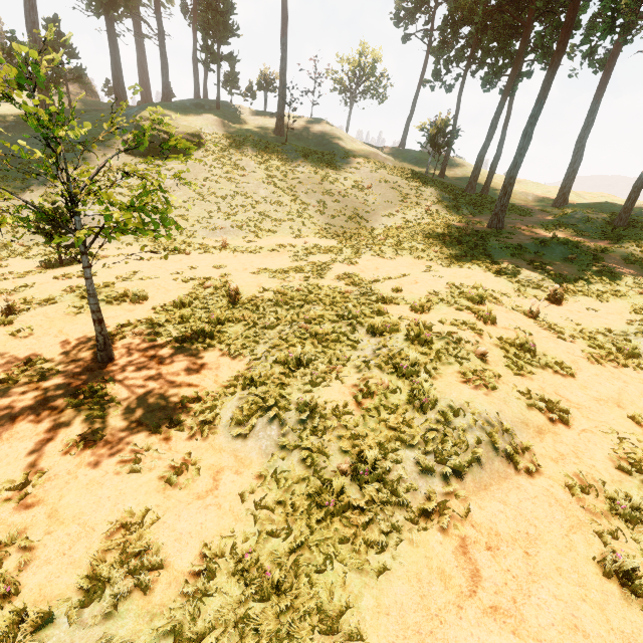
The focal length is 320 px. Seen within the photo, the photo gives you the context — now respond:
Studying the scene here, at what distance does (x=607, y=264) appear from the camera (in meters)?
16.7

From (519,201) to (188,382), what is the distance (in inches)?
1572

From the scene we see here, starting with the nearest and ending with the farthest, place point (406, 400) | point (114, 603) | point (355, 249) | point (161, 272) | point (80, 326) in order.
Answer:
1. point (114, 603)
2. point (406, 400)
3. point (80, 326)
4. point (161, 272)
5. point (355, 249)

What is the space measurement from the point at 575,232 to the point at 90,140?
41194 mm

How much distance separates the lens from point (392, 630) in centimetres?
383

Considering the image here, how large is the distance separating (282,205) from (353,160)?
11663 millimetres

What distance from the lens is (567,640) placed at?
3785 mm

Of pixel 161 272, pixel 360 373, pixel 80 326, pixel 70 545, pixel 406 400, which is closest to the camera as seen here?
pixel 70 545

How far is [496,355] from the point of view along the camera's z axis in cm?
895

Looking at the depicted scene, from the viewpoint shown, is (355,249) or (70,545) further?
(355,249)

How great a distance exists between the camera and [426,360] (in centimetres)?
822

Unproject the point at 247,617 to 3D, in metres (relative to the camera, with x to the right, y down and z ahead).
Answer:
(-0.91, 3.65, 3.96)

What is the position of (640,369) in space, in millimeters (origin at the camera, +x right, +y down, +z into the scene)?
(9247, 1383, 9320)

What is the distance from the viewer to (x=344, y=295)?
42.1ft

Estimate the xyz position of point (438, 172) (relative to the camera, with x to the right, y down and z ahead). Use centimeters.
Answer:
(1561, -1990, 4288)

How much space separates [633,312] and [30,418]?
19.7m

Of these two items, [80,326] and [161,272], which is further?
[161,272]

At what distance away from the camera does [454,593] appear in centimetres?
416

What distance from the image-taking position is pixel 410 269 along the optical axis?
16.4 metres

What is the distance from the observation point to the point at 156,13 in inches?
1535

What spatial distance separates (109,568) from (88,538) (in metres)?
0.79

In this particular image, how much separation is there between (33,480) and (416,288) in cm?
1234

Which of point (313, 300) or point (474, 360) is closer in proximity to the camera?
point (474, 360)
